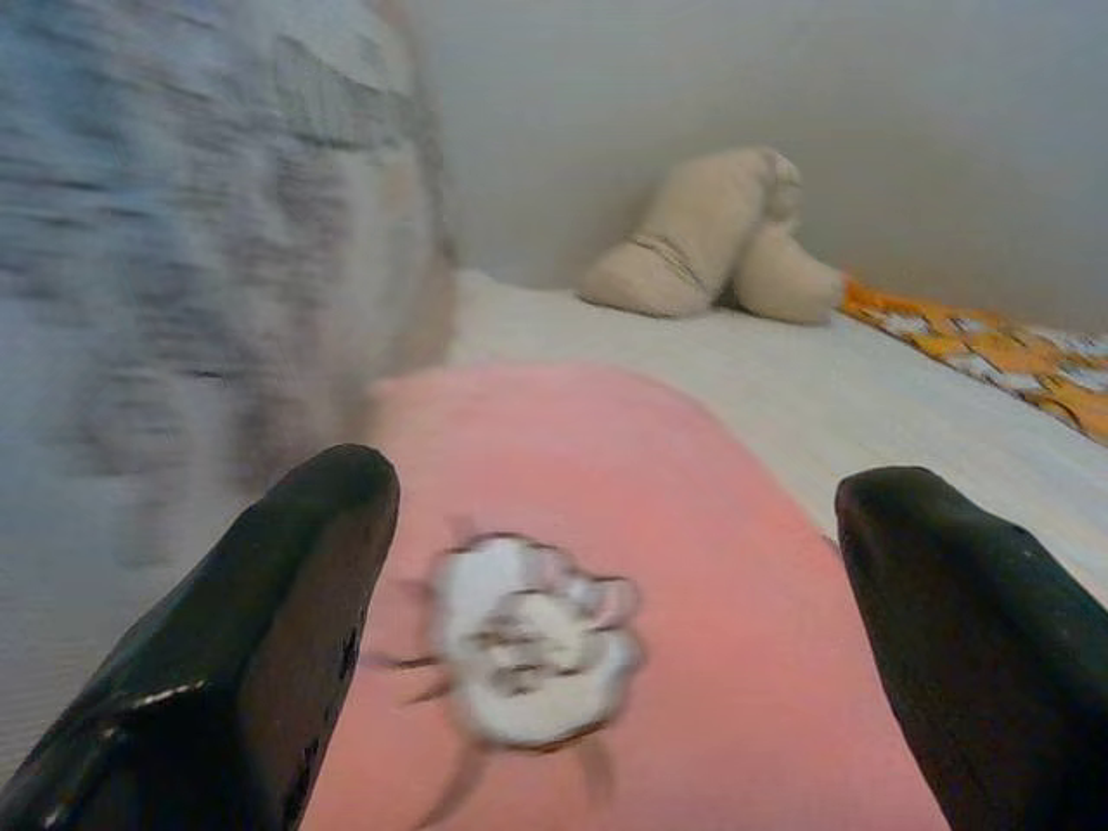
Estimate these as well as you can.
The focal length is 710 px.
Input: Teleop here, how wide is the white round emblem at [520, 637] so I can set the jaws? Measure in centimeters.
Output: Probably around 7.1 cm.
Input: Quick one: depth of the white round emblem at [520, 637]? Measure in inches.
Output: I'd say 9.2 in.
